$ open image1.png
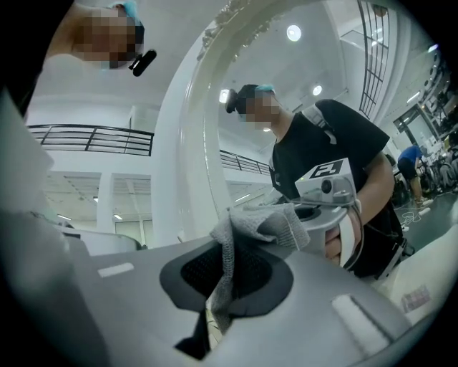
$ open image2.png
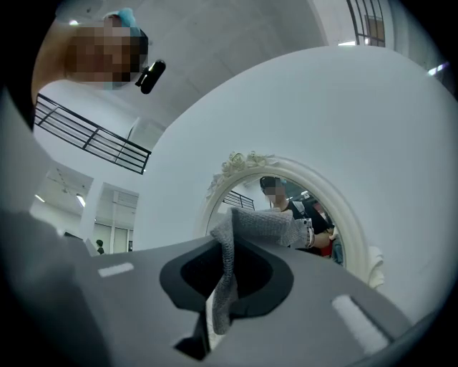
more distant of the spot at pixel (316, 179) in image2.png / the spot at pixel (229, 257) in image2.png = the spot at pixel (316, 179) in image2.png
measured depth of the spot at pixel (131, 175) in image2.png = 71 in
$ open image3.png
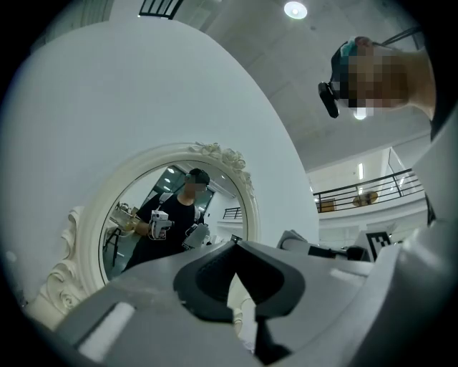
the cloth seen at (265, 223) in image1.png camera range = 4 in
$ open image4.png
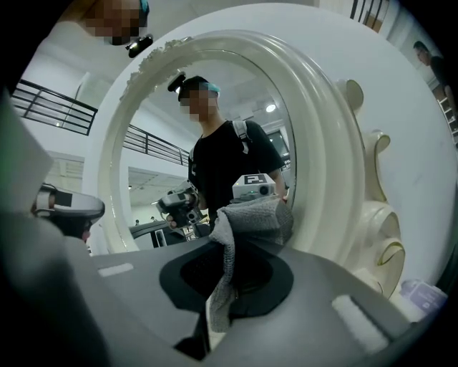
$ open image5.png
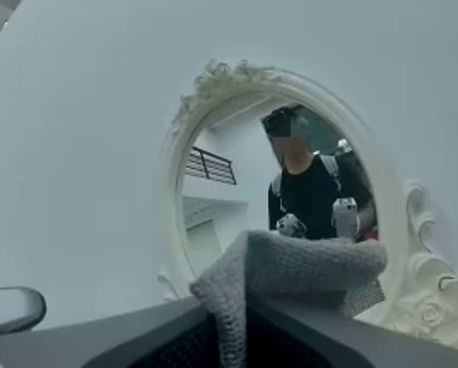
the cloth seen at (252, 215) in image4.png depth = 4 in
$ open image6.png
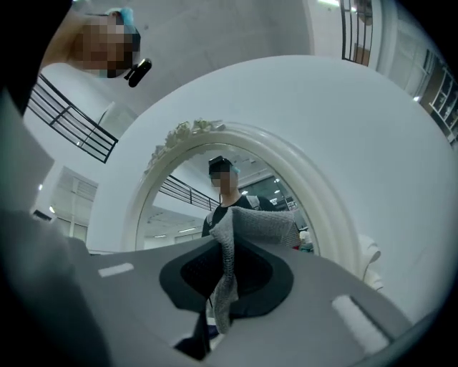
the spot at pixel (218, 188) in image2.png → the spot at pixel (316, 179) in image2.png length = 12 in
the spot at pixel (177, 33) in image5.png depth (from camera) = 27 in
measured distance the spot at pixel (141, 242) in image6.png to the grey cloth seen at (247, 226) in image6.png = 14 in
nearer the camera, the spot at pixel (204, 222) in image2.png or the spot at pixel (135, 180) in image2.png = the spot at pixel (204, 222) in image2.png
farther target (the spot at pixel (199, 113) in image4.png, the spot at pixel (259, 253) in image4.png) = the spot at pixel (199, 113) in image4.png
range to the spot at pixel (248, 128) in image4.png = 19 in
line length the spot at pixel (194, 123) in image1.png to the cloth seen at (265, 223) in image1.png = 7 in
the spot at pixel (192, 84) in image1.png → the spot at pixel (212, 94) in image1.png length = 2 in
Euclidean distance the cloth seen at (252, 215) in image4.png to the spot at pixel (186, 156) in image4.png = 192 in
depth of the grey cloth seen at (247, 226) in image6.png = 4 in
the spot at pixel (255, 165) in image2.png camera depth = 13 in
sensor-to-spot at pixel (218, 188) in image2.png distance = 16 in
